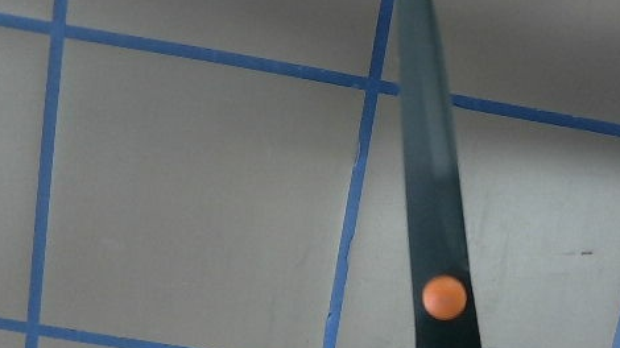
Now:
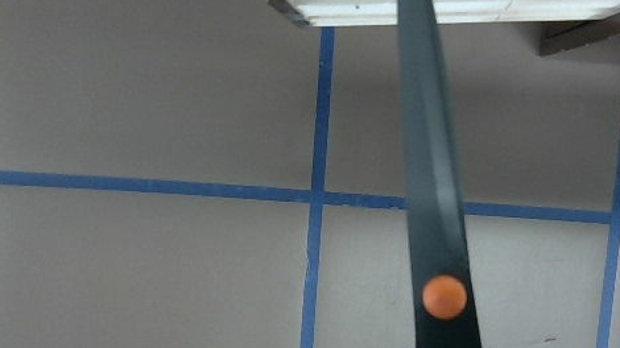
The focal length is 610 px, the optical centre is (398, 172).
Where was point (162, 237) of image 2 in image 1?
[222, 108]
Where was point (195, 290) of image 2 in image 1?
[248, 163]
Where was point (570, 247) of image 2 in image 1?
[618, 163]
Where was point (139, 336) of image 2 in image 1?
[191, 201]
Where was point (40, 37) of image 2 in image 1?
out of view
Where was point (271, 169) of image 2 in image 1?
[331, 52]
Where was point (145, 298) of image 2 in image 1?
[200, 165]
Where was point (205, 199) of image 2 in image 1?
[265, 75]
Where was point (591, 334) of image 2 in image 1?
out of view
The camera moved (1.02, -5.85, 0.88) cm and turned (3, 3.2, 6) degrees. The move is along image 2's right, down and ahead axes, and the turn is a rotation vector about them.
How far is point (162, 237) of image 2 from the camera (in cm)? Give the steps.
Match in image 1: (222, 108)
Lens distortion: small
With the camera's turn undone = (222, 108) rotated by (-3, -3.2, -6) degrees = (181, 160)
Shift in y = 160 − 237 = -77 px
Pixels from centre = 160 − 172 = -12 px
Depth = (focal length × move down − pixels from centre × move ahead) / shift = (610 × (-5.85) − (-12) × 0.88) / (-77) = (-3568.5 − (-10.56)) / (-77) = -3557.94 / (-77) = 46.2 cm
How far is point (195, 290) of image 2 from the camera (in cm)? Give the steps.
Match in image 1: (248, 163)
Lens distortion: small
With the camera's turn undone = (248, 163) rotated by (-3, -3.2, -6) degrees = (213, 213)
Shift in y = 213 − 290 = -77 px
Pixels from centre = 213 − 172 = 41 px
Depth = (focal length × move down − pixels from centre × move ahead) / shift = (610 × (-5.85) − 41 × 0.88) / (-77) = (-3568.5 − 36.08) / (-77) = -3604.58 / (-77) = 46.8 cm
